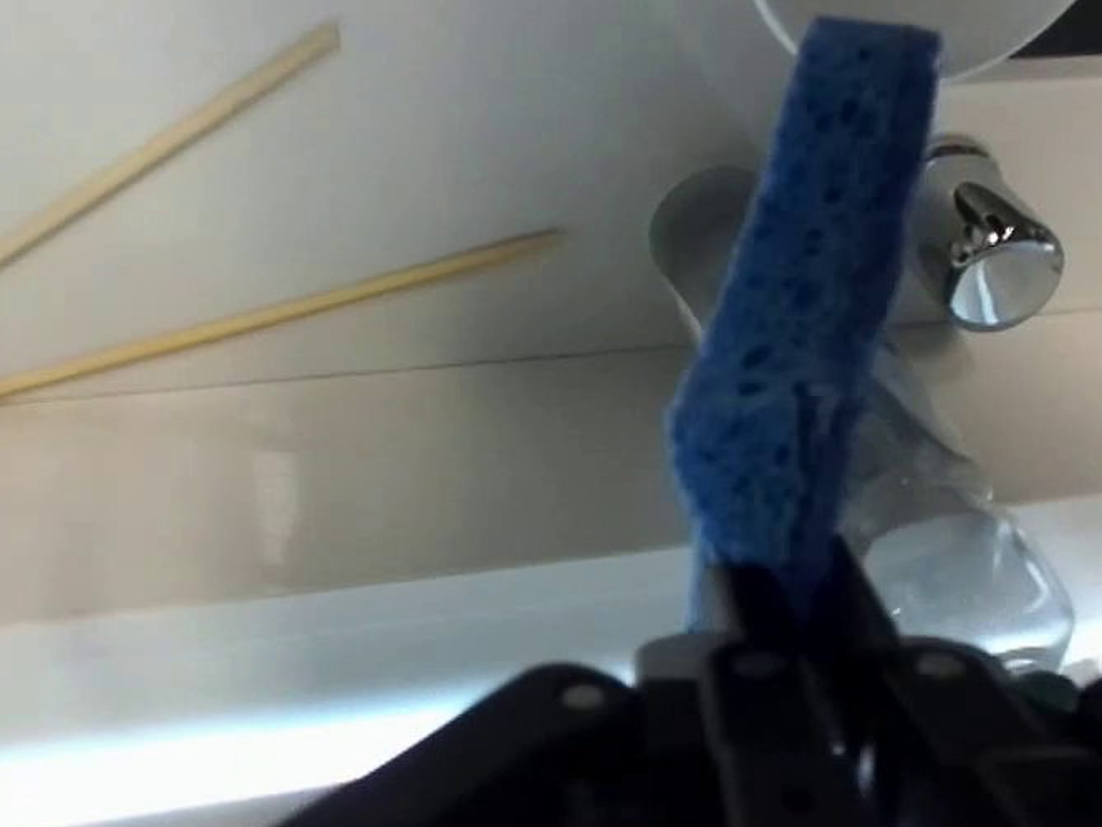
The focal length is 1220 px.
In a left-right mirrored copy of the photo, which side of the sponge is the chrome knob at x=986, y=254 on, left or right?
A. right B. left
B.
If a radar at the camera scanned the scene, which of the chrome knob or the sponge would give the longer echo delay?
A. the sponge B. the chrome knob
B.
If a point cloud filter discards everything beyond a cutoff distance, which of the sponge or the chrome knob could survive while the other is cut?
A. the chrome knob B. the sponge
B.
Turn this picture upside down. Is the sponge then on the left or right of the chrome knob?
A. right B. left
A.
